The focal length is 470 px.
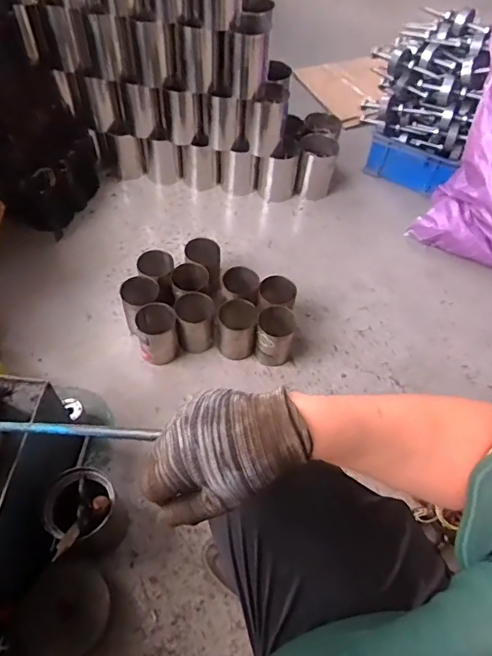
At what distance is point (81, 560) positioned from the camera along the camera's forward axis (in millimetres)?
836

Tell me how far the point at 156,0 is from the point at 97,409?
978mm

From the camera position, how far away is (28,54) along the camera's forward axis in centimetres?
125.1

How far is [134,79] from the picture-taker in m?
1.29

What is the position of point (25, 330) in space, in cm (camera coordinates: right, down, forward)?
(-54.4, 0.5, 116.9)

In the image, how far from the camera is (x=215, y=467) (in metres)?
0.37

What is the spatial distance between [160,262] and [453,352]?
788 millimetres

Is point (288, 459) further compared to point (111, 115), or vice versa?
point (111, 115)

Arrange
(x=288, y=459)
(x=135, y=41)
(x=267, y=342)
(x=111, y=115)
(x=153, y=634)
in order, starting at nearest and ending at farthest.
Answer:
(x=288, y=459), (x=153, y=634), (x=267, y=342), (x=135, y=41), (x=111, y=115)

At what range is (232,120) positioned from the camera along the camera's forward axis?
4.371 feet

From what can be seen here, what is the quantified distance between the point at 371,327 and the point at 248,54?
762mm

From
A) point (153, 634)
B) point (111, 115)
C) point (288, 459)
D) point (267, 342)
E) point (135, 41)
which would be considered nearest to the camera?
point (288, 459)

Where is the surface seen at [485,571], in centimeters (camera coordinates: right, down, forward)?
(15.0, 15.3, 29.7)

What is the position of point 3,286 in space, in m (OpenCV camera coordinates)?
(-0.625, -0.107, 1.222)

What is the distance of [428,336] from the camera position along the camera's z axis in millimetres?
1256

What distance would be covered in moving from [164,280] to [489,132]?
0.93m

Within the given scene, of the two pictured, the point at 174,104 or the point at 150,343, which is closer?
the point at 150,343

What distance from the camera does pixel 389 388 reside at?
1.14m

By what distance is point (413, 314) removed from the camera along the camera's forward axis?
1287 millimetres

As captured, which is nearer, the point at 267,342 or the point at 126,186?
the point at 267,342

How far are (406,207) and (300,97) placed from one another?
0.69 metres

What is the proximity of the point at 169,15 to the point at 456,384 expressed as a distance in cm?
114.7

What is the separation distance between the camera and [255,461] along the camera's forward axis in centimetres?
37.5
